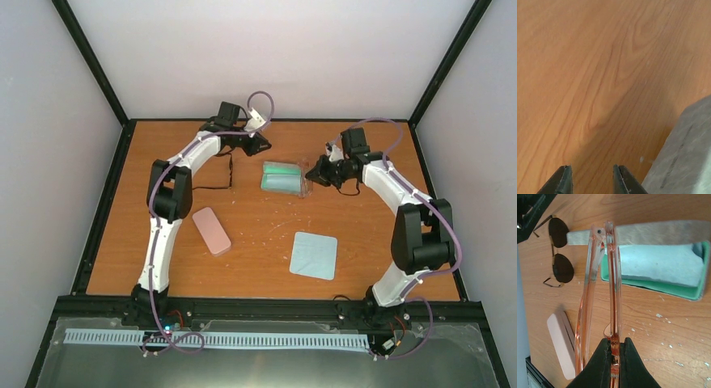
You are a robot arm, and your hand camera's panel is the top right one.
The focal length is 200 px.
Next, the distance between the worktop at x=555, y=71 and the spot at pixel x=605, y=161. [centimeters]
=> 12
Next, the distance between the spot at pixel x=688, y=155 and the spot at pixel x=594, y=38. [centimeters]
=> 20
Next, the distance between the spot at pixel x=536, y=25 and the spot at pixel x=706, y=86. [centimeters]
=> 25
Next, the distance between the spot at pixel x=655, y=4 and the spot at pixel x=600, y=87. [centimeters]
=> 22
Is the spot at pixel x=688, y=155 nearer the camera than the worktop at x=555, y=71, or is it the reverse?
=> spot at pixel x=688, y=155
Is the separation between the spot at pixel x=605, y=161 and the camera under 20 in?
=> yes
